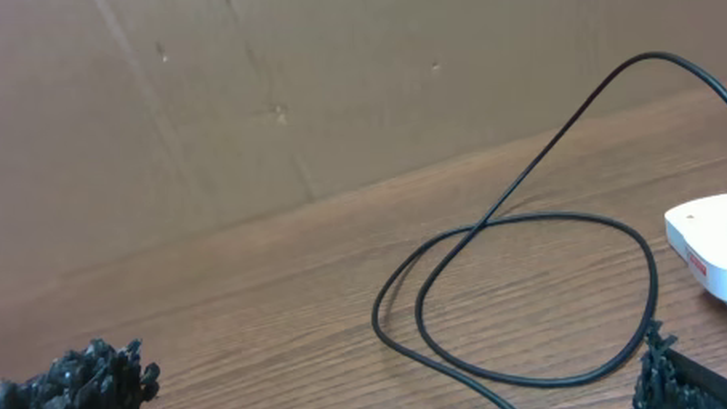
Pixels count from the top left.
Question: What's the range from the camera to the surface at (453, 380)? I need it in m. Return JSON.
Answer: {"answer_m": 0.341}

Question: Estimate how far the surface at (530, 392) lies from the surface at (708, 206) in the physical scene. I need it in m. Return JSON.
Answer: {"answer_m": 0.182}

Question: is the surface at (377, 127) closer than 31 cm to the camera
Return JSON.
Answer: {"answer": false}

